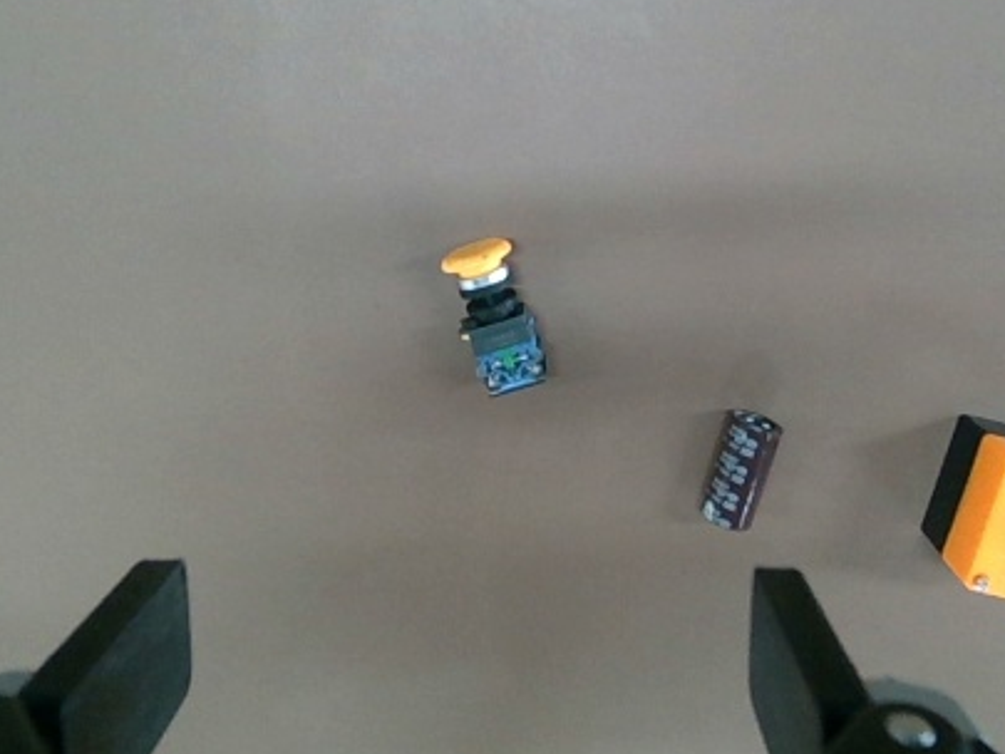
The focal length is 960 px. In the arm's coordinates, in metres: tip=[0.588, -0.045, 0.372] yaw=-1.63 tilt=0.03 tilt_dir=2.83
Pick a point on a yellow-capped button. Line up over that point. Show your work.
Yellow-capped button: at (482, 256)
Going straight down, the gripper lands at: (521, 250)
Offset right in the picture ≈ -0.020 m
Offset up in the picture ≈ 0.002 m
Picture right, in the arm's axes = (cos(yaw), sin(yaw)) = (cos(-1.63), sin(-1.63)) = (-0.059, -0.998)
Picture up, in the arm's axes = (-sin(yaw), cos(yaw)) = (0.998, -0.059)
Move = offset right × picture right + offset up × picture up = -0.020 × (-0.059, -0.998) + 0.002 × (0.998, -0.059) = (0.003, 0.020) m
Target = tip + move = (0.588, -0.045) + (0.003, 0.020) = (0.591, -0.025) m
Distance to move = √(0.003² + 0.020²) = 0.02022 m
Lined up already (within 0.02 m)? 0.02022 ≥ 0.02, so no
